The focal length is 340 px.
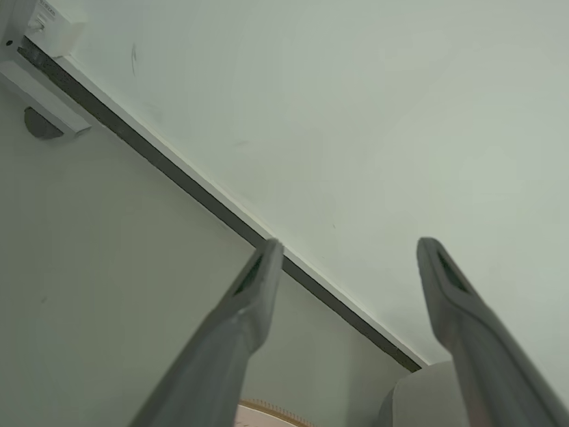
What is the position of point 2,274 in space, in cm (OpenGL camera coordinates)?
(-38.5, -8.4, -50.9)

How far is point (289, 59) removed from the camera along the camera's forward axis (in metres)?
0.644

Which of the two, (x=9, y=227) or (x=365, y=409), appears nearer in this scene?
(x=9, y=227)

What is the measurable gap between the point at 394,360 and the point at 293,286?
0.414 metres

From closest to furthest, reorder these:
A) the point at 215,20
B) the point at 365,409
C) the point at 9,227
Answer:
1. the point at 9,227
2. the point at 215,20
3. the point at 365,409

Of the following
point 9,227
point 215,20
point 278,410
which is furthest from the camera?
point 215,20

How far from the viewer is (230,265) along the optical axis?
2.601 ft

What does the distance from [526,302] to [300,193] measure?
2.150ft

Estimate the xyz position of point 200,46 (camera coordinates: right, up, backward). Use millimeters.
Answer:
(-156, 318, -672)

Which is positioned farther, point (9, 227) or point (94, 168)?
point (94, 168)

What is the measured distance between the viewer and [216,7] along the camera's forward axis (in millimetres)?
632

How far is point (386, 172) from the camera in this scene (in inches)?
27.67

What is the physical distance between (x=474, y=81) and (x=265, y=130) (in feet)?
1.388

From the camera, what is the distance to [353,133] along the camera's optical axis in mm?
679

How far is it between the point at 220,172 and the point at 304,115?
0.785 feet

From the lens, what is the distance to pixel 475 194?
0.677 m

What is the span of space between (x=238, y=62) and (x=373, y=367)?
2.698 feet

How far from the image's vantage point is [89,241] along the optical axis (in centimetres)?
62.1

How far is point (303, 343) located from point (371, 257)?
0.262 metres

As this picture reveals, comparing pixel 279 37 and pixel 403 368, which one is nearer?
pixel 279 37

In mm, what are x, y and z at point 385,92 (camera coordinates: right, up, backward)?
(194, 234, -628)

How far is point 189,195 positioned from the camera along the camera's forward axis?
84.3 centimetres

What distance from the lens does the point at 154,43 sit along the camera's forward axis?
0.692 m
